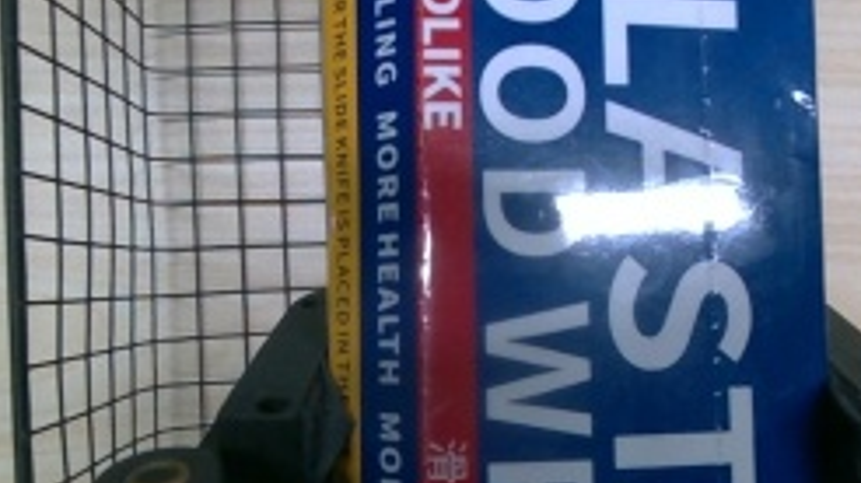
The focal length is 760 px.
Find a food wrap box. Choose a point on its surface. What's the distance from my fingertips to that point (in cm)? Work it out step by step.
Where the fingertips would meet: at (544, 341), depth ≈ 11.4 cm
Food wrap box: at (575, 145), depth ≈ 6.6 cm
Forward = object depth - fingertip depth = 6.6 - 11.4 = -4.8 cm
Right of the fingertips ≈ -0.1 cm
Down from the fingertips ≈ -2.0 cm
Straight-line distance = √(forward² + right² + down²) = √((-4.8)² + (-0.1)² + (-2.0)²) = 5.2 cm
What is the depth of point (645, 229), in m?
0.07
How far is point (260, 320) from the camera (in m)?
0.23
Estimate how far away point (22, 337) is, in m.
0.15
